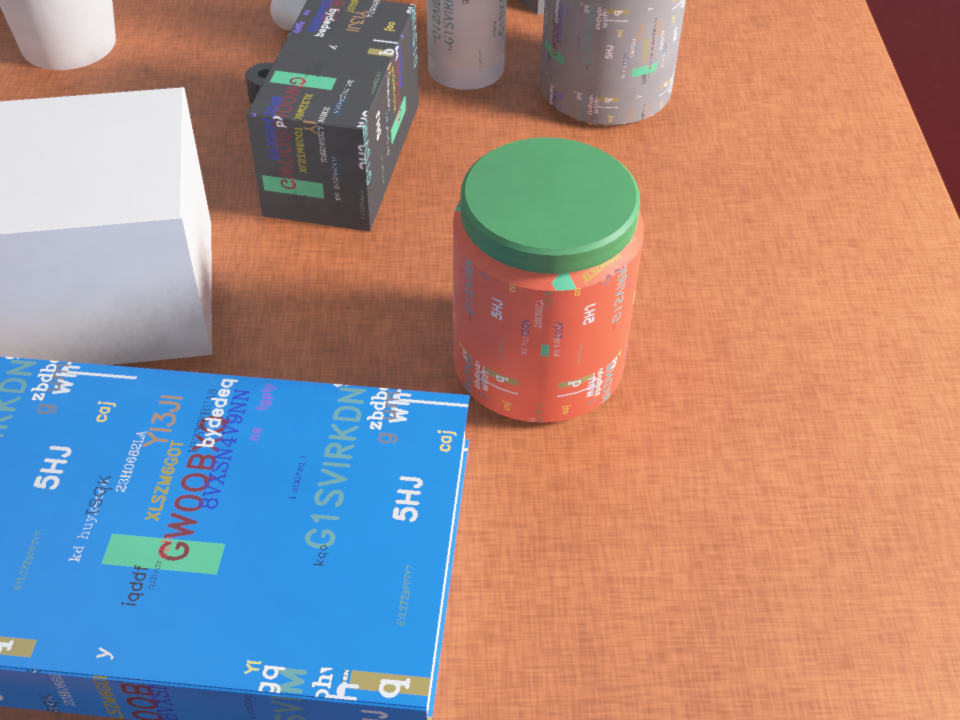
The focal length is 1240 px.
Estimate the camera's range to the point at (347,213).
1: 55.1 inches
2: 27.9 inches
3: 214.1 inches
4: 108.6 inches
2

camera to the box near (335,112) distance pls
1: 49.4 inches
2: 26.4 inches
2

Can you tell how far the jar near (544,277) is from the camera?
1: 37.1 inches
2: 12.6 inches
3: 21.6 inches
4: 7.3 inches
3

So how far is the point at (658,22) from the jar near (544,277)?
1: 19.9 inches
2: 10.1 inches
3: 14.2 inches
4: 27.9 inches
2

